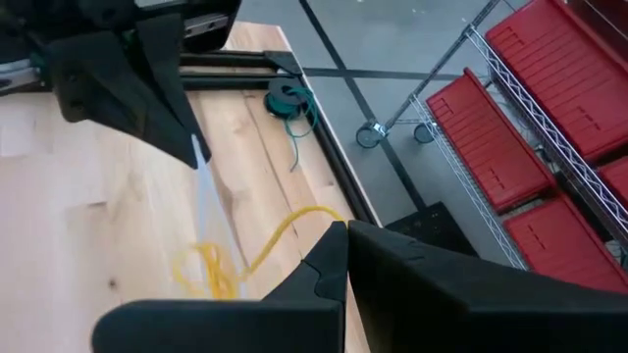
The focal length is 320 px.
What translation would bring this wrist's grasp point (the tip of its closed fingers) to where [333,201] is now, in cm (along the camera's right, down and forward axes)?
(1.7, 1.8, 38.5)

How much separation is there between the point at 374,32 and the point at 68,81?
260.5 centimetres

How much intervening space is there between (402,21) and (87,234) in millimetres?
3010

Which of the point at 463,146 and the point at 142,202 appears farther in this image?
the point at 463,146

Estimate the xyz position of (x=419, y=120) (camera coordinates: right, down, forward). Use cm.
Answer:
(55.7, -31.1, 170.4)

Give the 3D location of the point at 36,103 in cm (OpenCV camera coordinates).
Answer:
(-35.2, -9.4, 39.6)

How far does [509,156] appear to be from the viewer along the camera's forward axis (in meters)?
1.145

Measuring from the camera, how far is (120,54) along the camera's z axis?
6.23 inches

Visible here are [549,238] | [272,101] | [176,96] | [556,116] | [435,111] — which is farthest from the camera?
[435,111]

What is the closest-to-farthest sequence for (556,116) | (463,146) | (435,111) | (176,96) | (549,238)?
(176,96) → (556,116) → (549,238) → (463,146) → (435,111)

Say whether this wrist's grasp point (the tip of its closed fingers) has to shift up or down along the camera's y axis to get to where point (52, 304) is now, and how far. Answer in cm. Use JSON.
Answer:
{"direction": "down", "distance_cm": 10.2}

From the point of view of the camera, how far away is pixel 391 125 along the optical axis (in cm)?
156.0

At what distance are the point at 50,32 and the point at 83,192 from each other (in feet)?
0.891

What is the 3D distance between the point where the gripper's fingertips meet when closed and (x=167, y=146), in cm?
12.2

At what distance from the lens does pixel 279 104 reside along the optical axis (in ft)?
1.748

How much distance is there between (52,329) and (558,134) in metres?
1.173

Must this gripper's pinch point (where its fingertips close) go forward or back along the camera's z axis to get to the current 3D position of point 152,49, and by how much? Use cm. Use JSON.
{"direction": "forward", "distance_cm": 6.1}

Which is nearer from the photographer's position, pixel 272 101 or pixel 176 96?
pixel 176 96

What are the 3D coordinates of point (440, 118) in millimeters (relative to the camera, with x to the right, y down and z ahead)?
(519, -250, 1323)

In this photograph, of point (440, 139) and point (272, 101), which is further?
point (440, 139)

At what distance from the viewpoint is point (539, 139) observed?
1.044m

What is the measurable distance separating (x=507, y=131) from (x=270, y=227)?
3.567 ft

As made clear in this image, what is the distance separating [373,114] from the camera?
6.180 ft

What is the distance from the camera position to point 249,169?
466mm

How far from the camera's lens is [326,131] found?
1.788 ft

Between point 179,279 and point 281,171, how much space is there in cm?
20.8

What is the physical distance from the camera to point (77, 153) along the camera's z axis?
38.2 cm
